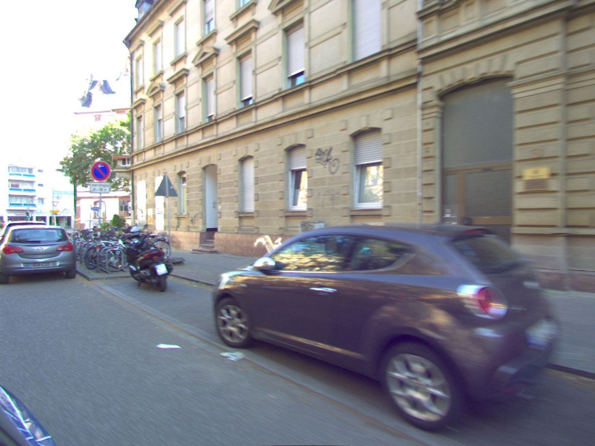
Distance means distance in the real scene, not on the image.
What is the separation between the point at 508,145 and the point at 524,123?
1.69ft

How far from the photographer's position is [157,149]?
2050 centimetres

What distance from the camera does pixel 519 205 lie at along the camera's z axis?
682 centimetres

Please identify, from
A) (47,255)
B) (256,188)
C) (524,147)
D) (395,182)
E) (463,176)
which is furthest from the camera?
(256,188)

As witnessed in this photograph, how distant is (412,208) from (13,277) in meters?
10.4

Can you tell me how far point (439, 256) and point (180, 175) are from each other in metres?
17.6

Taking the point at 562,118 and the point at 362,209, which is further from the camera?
the point at 362,209

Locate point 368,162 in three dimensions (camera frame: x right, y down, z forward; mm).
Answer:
(1911, -1577, 9877)

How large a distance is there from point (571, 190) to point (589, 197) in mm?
299

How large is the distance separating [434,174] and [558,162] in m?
2.32

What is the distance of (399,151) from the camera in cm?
893

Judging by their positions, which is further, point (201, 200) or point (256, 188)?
point (201, 200)

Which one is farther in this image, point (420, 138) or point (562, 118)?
point (420, 138)

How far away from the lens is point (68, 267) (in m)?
10.2

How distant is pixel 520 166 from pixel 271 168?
787 cm

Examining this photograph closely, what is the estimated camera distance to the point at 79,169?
3781cm

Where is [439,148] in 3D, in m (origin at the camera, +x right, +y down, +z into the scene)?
(3.14, -1.61, 8.09)

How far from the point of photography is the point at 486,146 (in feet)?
24.3

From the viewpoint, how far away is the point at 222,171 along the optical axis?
1529 centimetres

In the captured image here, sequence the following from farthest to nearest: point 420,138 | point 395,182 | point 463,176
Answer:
point 395,182 → point 420,138 → point 463,176

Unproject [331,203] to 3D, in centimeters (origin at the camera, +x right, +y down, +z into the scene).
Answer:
(98, -56, 1068)

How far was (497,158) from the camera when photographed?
23.8 ft

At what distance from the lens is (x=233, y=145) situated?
14616mm
